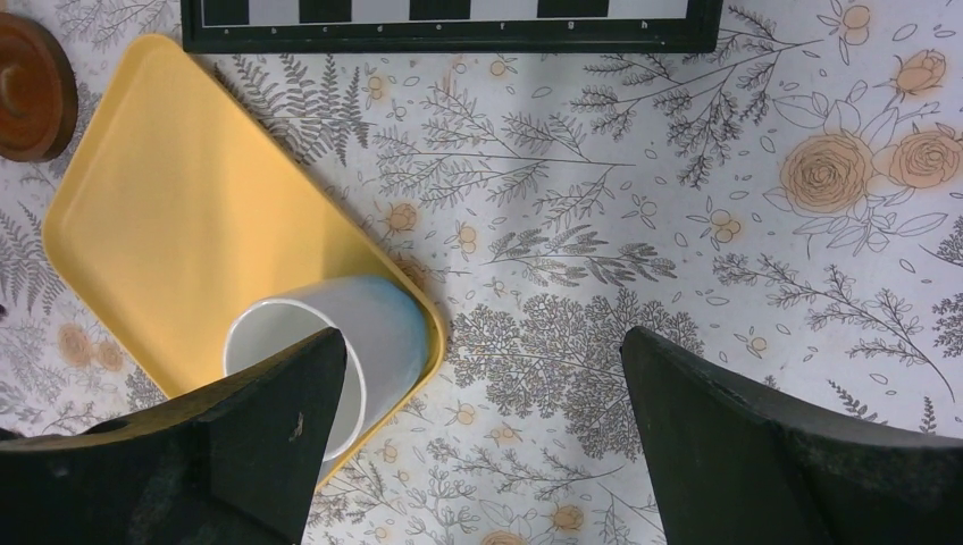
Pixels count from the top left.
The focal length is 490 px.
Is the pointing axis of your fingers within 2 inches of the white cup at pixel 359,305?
No.
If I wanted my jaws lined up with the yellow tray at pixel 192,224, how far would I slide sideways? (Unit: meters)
Estimate: 0.216 meters to the left.
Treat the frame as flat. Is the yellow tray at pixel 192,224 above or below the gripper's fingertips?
In the frame, the yellow tray at pixel 192,224 is above the gripper's fingertips.
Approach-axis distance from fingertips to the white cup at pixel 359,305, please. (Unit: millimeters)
That'd be 73 millimeters.
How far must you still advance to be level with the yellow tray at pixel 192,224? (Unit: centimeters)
Looks like 17.9 centimeters.
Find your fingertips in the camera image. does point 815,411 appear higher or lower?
Point 815,411 is lower in the camera image.
